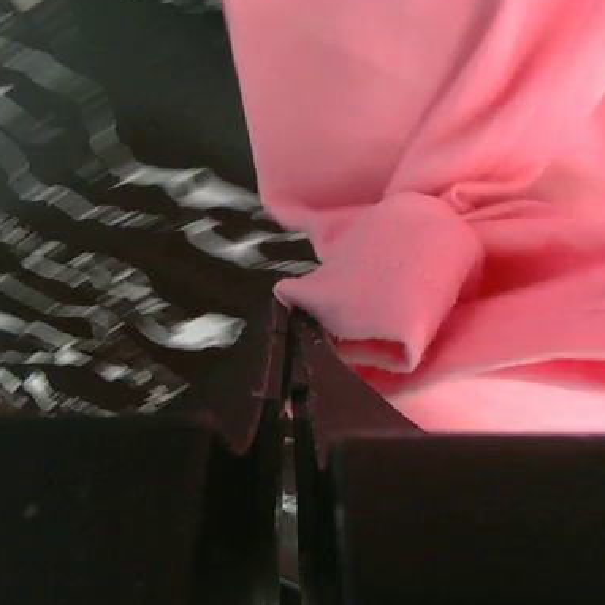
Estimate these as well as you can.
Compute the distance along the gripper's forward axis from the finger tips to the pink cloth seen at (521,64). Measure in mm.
34 mm or so.

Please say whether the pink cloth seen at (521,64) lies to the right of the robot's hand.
yep

